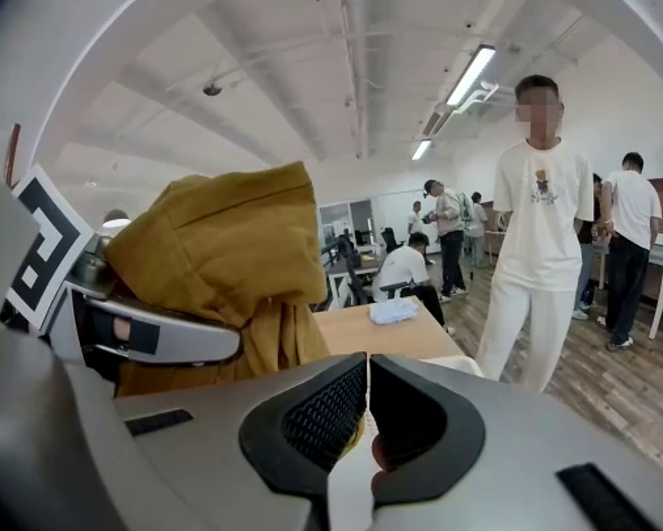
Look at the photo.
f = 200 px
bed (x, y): not visible
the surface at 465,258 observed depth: 3.99 meters
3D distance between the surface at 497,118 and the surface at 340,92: 3.09 meters
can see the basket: no
